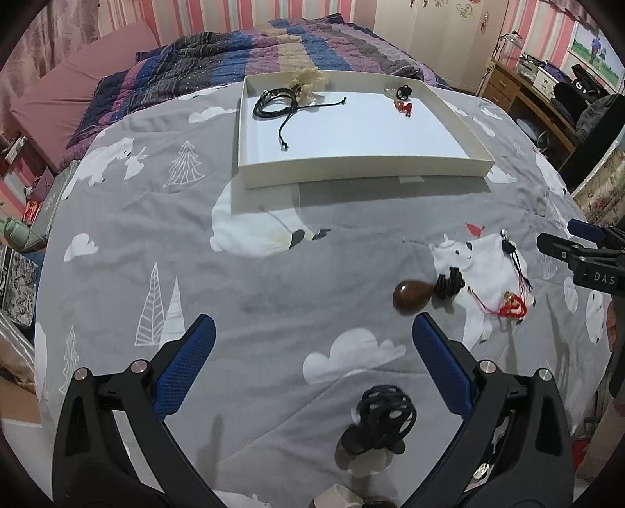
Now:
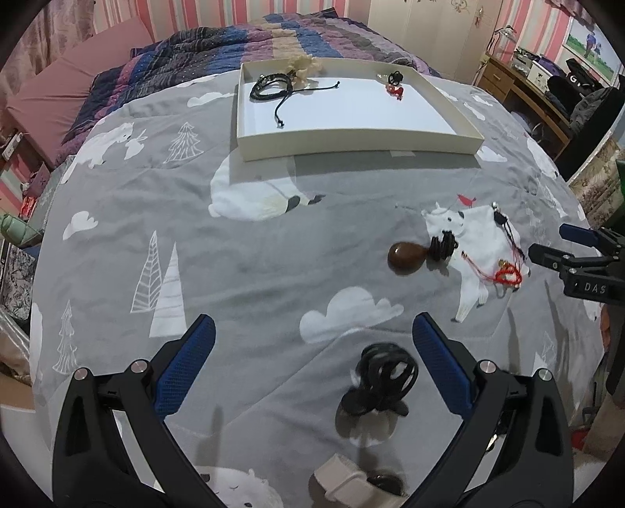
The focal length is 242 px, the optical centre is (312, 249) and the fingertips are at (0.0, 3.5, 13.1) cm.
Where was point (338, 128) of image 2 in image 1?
[345, 156]
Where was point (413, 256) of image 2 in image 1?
[419, 295]
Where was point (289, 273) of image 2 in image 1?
[292, 314]
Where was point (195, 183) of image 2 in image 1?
[197, 212]
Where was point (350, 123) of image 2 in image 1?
[357, 145]
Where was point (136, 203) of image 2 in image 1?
[137, 230]
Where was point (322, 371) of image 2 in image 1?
[323, 409]
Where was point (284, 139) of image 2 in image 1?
[288, 167]
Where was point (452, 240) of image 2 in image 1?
[459, 277]
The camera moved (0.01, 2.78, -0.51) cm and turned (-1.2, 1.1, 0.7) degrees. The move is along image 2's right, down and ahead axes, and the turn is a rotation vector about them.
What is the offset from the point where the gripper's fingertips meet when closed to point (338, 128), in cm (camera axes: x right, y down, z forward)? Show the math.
In image 1: (345, 156)
Lens distortion: too large to triangulate
Depth ≈ 21.9 cm
Right of the camera ≈ 2.6 cm
Down from the camera ≈ -12.1 cm
Offset = (right, down, depth) - fingertips = (2.6, -12.1, 21.9) - (0.0, 3.5, 13.1) = (2.6, -15.6, 8.8) cm
Between the fingers? no
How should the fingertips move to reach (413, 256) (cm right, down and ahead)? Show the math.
In image 1: (419, 295)
Lens distortion: too large to triangulate
Depth ≈ 19.1 cm
Right of the camera ≈ 8.6 cm
Down from the camera ≈ 0.6 cm
Offset = (right, down, depth) - fingertips = (8.6, 0.6, 19.1) - (0.0, 3.5, 13.1) = (8.6, -2.9, 6.0) cm
Between the fingers? no
